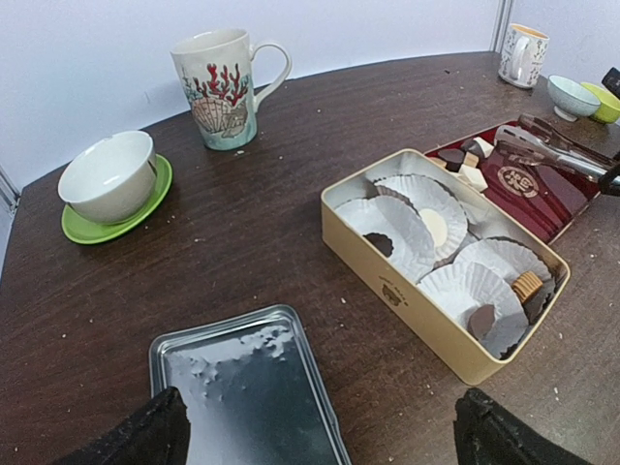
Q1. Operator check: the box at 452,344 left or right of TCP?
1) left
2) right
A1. 2) right

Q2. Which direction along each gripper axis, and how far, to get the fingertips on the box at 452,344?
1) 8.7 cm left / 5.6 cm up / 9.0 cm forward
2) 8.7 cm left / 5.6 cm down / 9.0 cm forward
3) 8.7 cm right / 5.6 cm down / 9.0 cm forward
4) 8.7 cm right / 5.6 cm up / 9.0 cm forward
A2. 3) 8.7 cm right / 5.6 cm down / 9.0 cm forward

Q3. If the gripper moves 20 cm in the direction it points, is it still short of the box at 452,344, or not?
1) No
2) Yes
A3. 1) No

